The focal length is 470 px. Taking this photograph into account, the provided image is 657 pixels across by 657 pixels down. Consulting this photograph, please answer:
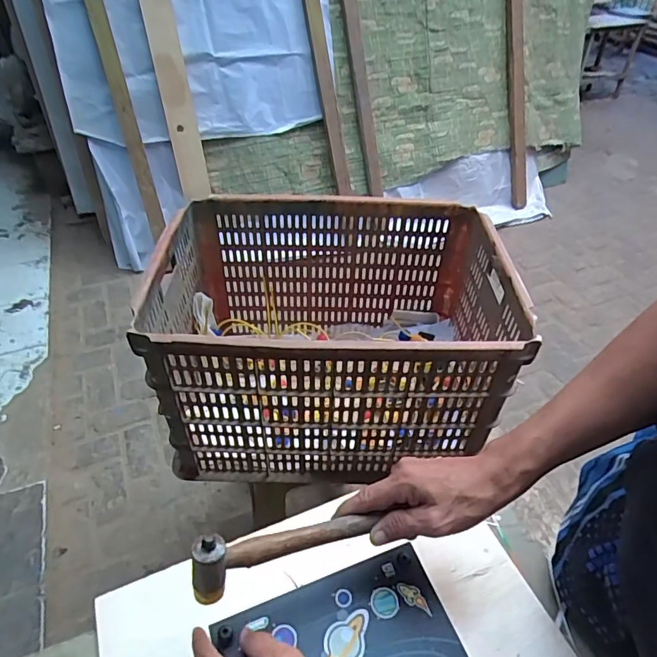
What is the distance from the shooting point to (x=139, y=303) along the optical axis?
27.16 inches

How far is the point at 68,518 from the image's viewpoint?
4.172 feet

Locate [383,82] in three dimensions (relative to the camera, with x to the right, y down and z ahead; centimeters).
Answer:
(24.8, -110.2, 210.2)

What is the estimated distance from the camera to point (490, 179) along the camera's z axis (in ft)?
8.07

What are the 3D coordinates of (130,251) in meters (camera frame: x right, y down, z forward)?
(-0.872, -0.339, 2.069)

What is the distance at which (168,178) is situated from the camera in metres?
1.97

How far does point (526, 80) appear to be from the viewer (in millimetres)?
2329

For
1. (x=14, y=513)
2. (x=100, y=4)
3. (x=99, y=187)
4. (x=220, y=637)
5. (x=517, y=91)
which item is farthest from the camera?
(x=517, y=91)

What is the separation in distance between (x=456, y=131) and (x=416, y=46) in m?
0.43

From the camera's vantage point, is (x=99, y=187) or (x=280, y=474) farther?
(x=99, y=187)

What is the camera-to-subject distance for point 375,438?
2.660 ft

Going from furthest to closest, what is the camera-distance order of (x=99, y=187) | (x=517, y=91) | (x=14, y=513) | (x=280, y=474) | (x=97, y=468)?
(x=517, y=91)
(x=99, y=187)
(x=97, y=468)
(x=14, y=513)
(x=280, y=474)

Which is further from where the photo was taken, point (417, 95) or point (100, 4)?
point (417, 95)

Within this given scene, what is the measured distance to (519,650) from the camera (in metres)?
0.44

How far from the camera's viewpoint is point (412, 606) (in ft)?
1.44

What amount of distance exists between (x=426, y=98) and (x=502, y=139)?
0.48 m

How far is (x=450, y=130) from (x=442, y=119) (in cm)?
6.9

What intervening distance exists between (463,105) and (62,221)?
6.624ft

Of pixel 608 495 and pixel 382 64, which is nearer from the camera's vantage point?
pixel 608 495

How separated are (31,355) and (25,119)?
126.9 centimetres

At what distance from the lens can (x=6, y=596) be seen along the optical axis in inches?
42.70

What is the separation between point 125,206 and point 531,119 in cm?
204.0

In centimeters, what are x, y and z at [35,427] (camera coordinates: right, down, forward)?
(-91.6, 30.9, 146.5)
